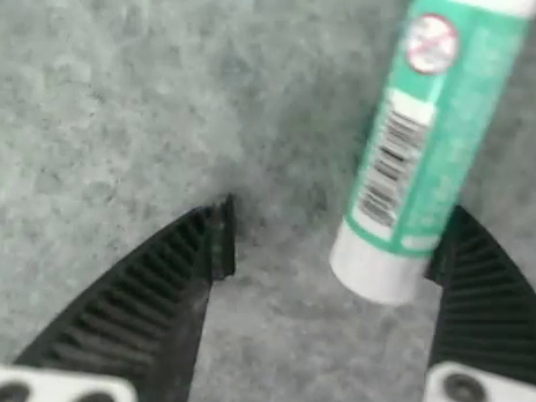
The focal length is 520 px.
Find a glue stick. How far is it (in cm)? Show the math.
Position in the image: (458, 62)
Edges: (393, 58), (500, 94)
Apparent size = √((500 - 393)² + (94 - 58)²) = 113 px
Physical size ≈ 2.0 cm
Distance from the camera = focal length × physical size / apparent size = 520 × 2.0 / 113 = 9.2 cm
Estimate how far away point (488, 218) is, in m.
0.124
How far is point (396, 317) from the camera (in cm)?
13.4
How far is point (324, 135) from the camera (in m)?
0.115
